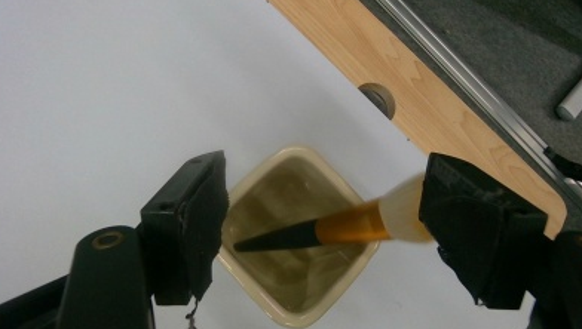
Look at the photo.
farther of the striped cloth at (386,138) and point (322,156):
not in this picture
